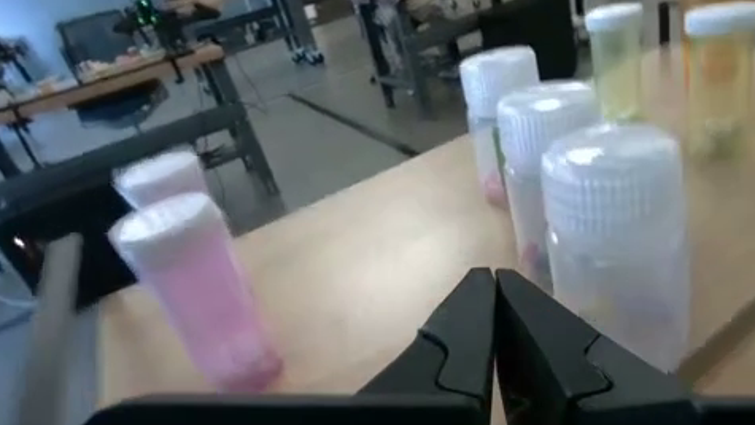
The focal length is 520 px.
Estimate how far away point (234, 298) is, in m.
0.153
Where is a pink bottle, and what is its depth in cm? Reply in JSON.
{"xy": [170, 239], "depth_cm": 13.6}
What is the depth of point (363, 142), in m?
3.123
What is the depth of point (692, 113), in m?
0.214
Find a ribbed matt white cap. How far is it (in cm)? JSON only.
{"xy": [612, 166], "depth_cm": 11.9}
